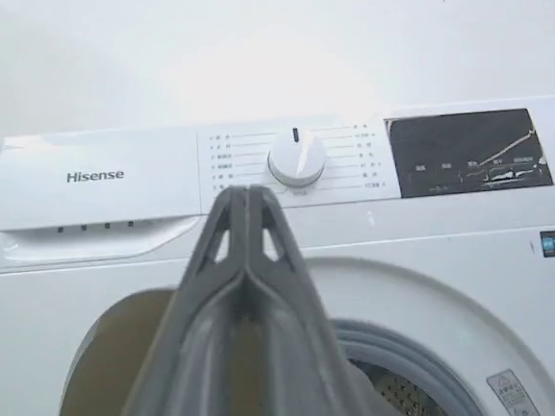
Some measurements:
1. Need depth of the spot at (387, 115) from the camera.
~48.2 cm.
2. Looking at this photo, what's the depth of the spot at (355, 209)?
~45.8 cm.
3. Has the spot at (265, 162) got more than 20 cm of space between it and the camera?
Yes.
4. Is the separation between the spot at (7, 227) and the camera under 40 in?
Yes.
